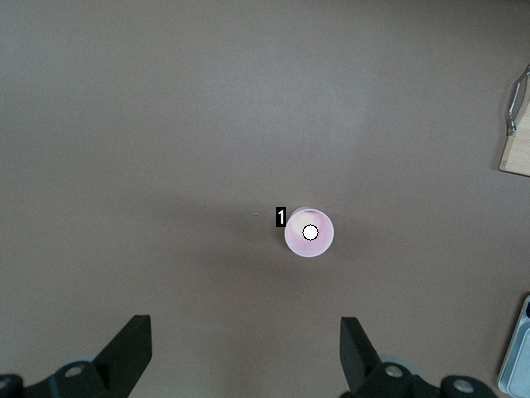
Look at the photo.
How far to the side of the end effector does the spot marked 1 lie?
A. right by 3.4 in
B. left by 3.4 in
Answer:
A
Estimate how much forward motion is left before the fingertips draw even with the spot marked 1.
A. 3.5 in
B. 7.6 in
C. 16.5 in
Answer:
C
